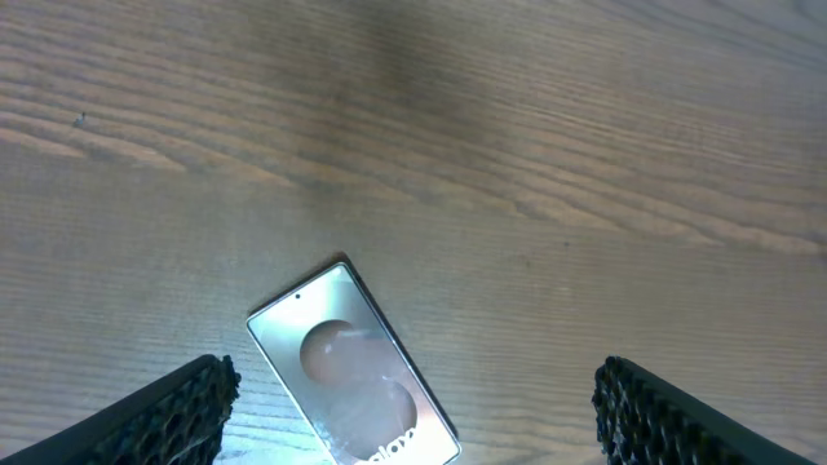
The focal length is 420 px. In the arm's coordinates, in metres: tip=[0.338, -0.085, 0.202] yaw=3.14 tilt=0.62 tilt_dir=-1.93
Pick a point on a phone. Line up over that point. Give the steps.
Phone: pixel (323, 335)
Going straight down, the gripper lands at: (344, 314)
Error right in the image ≈ -0.014 m
Error up in the image ≈ -0.014 m
Image right, in the arm's axes = (cos(yaw), sin(yaw)) = (cos(3.14), sin(3.14)) = (-1.000, 0.002)
Image up, in the arm's axes = (-sin(yaw), cos(yaw)) = (-0.002, -1.000)
Move = error right × image right + error up × image up = -0.014 × (-1.000, 0.002) + (-0.014) × (-0.002, -1.000) = (0.014, 0.014) m
Target = tip + move = (0.338, -0.085) + (0.014, 0.014) = (0.352, -0.071) m
Distance to move = √(0.014² + 0.014²) = 0.01980 m
Lined up before the move (within 0.02 m)? 0.01980 < 0.02, so yes
